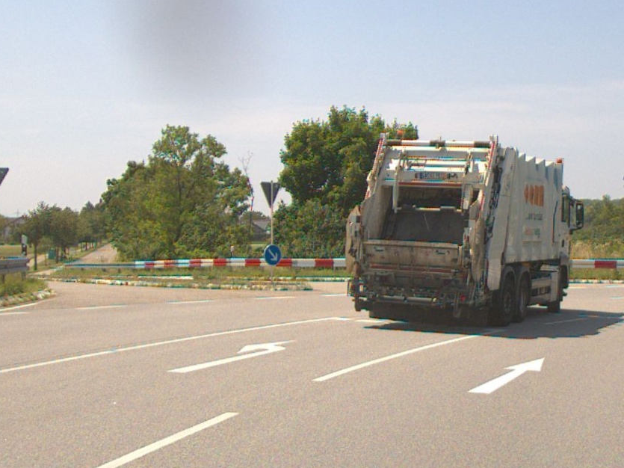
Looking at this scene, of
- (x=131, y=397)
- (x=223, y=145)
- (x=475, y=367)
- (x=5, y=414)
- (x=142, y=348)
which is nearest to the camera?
(x=5, y=414)

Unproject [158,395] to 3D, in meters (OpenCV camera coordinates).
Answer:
(-1.55, 1.56, 12.40)

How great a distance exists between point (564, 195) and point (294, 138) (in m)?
38.8

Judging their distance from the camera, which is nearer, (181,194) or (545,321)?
(545,321)

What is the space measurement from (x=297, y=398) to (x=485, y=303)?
11.1 meters

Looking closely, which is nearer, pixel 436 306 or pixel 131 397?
pixel 131 397

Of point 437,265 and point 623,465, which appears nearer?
point 623,465

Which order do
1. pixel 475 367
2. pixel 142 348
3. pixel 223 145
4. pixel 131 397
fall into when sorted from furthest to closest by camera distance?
pixel 223 145 → pixel 142 348 → pixel 475 367 → pixel 131 397

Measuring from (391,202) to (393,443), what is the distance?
1394 cm

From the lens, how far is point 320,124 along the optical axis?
66568mm

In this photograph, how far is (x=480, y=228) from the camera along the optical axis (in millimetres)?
22050

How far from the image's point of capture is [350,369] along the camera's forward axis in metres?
15.1

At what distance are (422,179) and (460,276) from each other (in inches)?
88.8

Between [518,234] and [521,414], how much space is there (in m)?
13.7

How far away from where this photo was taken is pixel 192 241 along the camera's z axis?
70.6 m

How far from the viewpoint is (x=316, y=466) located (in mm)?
8593

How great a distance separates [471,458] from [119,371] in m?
6.55

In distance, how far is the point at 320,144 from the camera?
66.8 metres

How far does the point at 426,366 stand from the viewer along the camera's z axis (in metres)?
15.8

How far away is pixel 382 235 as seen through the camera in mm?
23664

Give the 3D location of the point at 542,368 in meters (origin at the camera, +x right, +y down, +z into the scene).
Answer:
(3.07, 1.71, 15.93)

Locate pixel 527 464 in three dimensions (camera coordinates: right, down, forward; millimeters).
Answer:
(1584, 1620, 8783)

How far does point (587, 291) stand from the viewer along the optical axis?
3870cm
